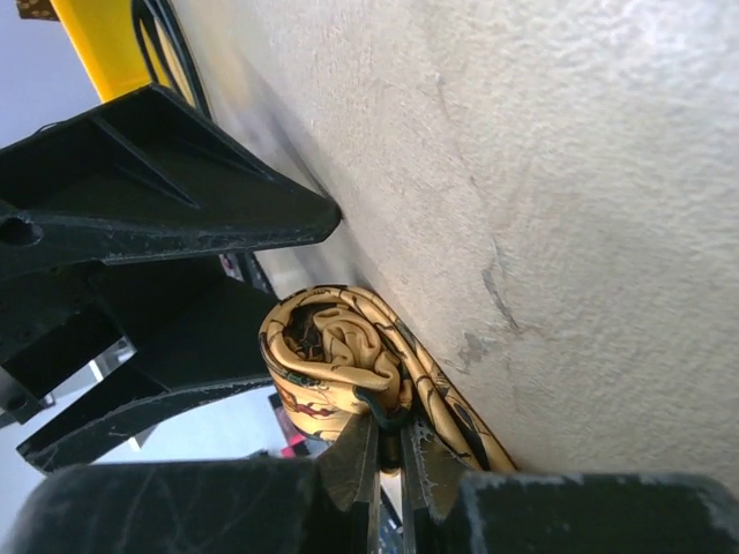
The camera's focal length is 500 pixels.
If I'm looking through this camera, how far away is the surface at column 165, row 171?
151mm

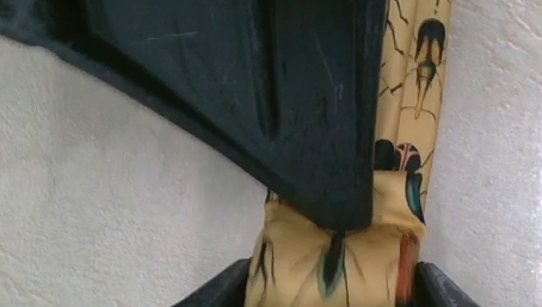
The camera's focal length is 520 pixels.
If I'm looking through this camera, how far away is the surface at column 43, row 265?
168mm

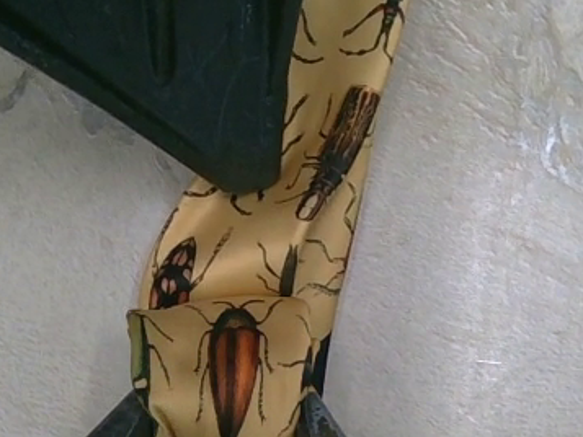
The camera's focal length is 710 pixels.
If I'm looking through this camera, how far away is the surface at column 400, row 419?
155mm

